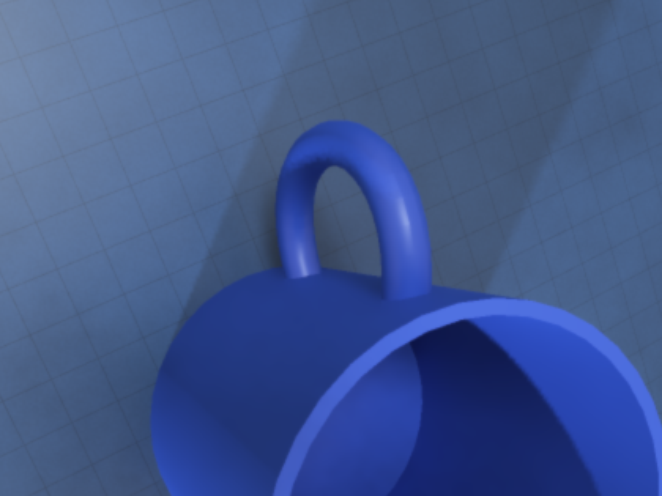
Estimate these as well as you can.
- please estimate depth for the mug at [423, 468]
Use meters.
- The depth of the mug at [423, 468] is 0.242 m.
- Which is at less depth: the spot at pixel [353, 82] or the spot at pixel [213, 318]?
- Between the spot at pixel [353, 82] and the spot at pixel [213, 318], the one more in the foreground is the spot at pixel [213, 318].
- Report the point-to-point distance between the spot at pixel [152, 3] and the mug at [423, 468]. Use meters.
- The straight-line distance between the spot at pixel [152, 3] and the mug at [423, 468] is 0.155 m.
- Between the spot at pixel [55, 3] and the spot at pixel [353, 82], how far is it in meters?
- Measured point to point, the spot at pixel [353, 82] and the spot at pixel [55, 3] are 0.086 m apart.
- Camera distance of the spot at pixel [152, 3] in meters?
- As far as I can tell, the spot at pixel [152, 3] is 0.219 m from the camera.
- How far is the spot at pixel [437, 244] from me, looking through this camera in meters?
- The distance from the camera to the spot at pixel [437, 244] is 0.256 m.
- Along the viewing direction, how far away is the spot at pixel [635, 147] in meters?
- Measured from the camera, the spot at pixel [635, 147] is 0.286 m away.
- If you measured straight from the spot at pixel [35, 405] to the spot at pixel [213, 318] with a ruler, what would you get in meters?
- Between the spot at pixel [35, 405] and the spot at pixel [213, 318], the distance is 0.054 m.
